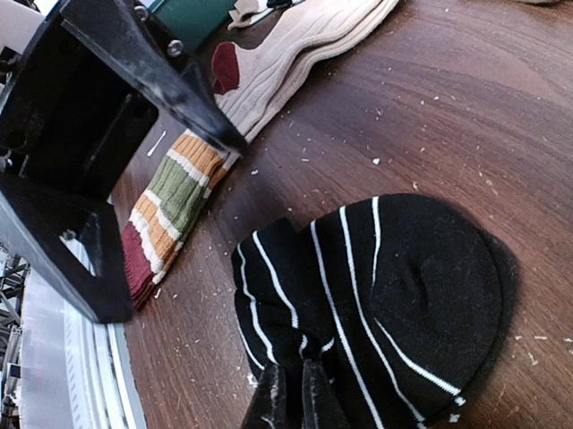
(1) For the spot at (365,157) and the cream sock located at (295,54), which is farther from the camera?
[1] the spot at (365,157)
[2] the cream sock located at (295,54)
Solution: 2
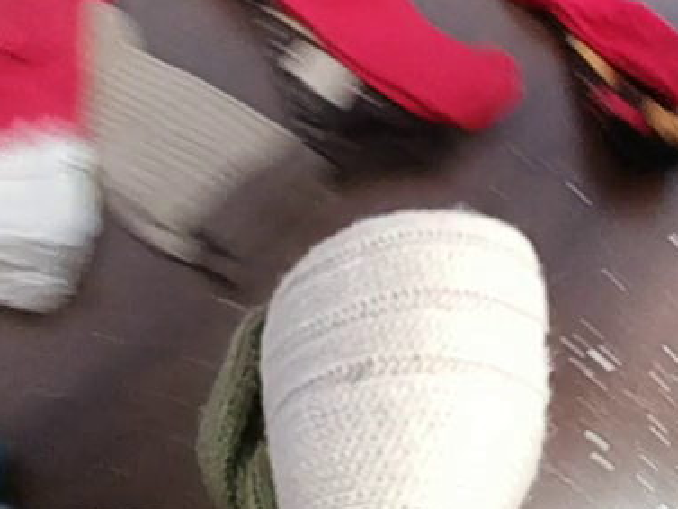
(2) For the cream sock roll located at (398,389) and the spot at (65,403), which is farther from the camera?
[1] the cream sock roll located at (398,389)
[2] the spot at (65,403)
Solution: 2
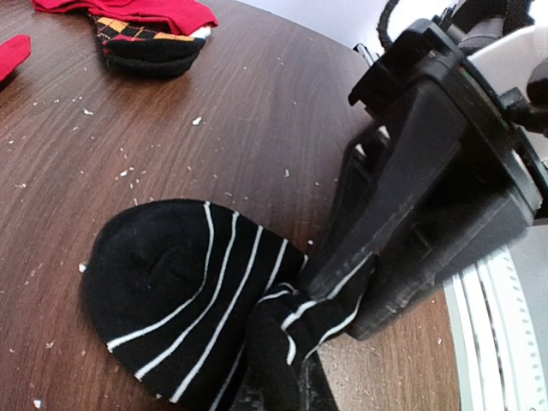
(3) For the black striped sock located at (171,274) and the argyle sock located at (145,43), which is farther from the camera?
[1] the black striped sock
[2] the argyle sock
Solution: 2
